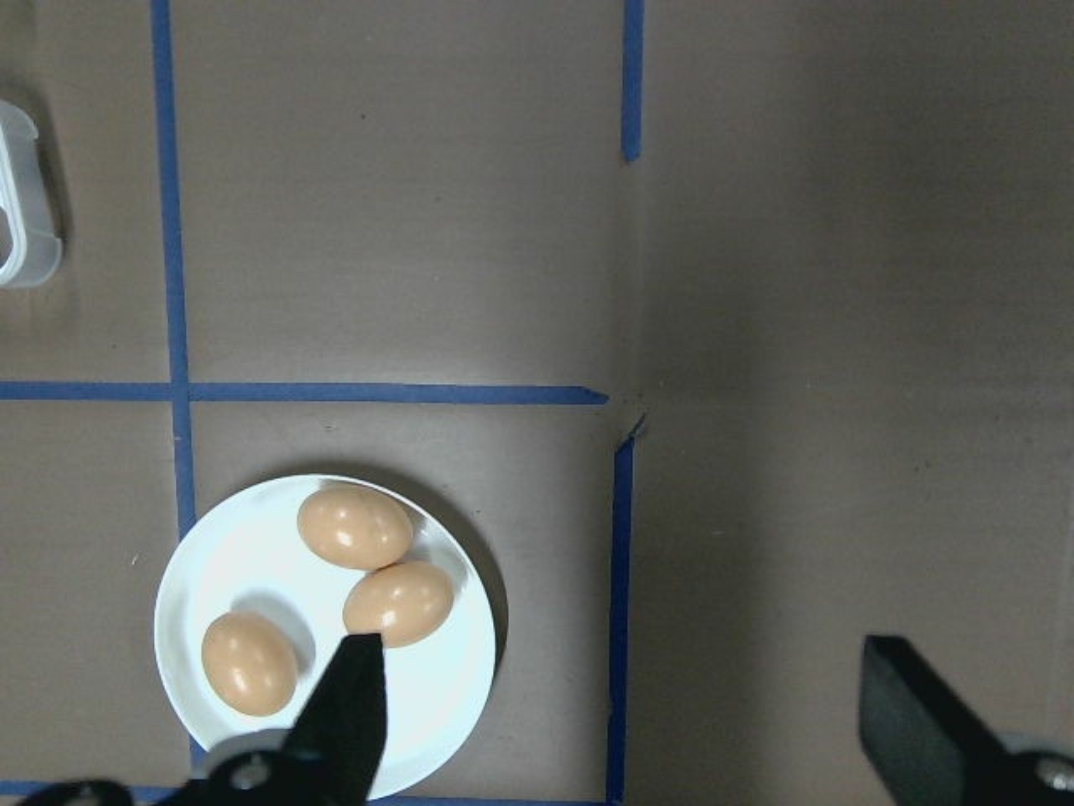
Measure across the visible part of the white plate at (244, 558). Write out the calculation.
Actual size ≈ 18.2 cm
Edges: (163, 577), (490, 677)
Apparent size = √((490 - 163)² + (677 - 577)²) = 342 px
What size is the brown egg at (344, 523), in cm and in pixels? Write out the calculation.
Actual size ≈ 5.8 cm
Edges: (301, 509), (410, 545)
Apparent size = √((410 - 301)² + (545 - 509)²) = 115 px
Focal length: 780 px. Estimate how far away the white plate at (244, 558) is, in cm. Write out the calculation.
Distance = focal length · actual size / apparent size = 780 · 18.2 / 342 = 41.5 cm
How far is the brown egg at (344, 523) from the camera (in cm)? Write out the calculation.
Distance = focal length · actual size / apparent size = 780 · 5.8 / 115 = 39.3 cm
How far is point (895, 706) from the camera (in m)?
0.125
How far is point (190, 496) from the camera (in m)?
0.425
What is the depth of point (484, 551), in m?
0.421
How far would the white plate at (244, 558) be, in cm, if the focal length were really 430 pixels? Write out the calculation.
Distance = focal length · actual size / apparent size = 430 · 18.2 / 342 = 22.9 cm
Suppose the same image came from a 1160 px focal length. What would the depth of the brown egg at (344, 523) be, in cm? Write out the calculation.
Distance = focal length · actual size / apparent size = 1160 · 5.8 / 115 = 58.5 cm
